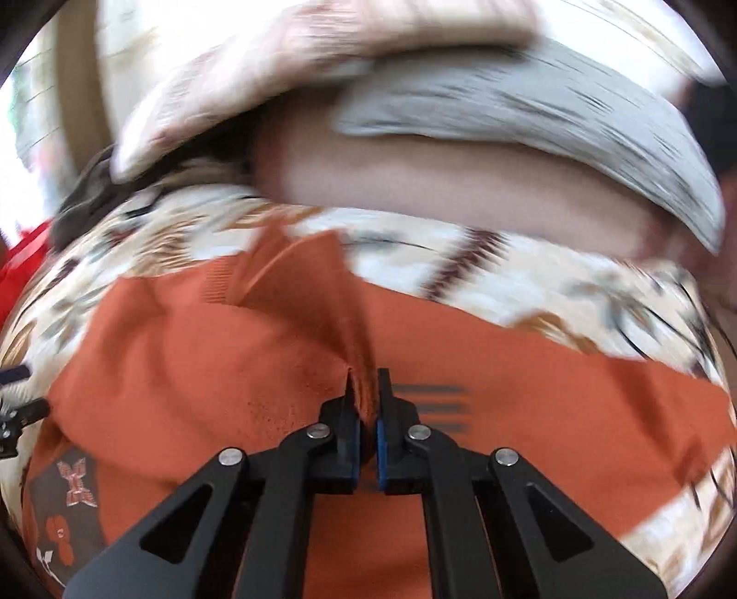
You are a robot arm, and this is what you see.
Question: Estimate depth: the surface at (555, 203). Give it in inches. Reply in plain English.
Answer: Seen from the camera, the surface at (555, 203) lies at a depth of 13.0 inches.

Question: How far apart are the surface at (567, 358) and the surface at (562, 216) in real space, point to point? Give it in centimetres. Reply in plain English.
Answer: Straight-line distance, the surface at (567, 358) to the surface at (562, 216): 25.3 centimetres.

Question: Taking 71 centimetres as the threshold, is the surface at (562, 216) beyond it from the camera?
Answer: No

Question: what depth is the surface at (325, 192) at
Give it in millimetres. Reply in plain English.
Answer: The distance between the lens and the surface at (325, 192) is 425 millimetres.

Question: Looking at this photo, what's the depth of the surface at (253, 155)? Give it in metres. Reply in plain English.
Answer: The z-distance from the camera to the surface at (253, 155) is 0.440 metres.

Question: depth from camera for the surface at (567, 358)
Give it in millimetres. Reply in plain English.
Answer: From where the picture was taken, the surface at (567, 358) is about 204 millimetres away.

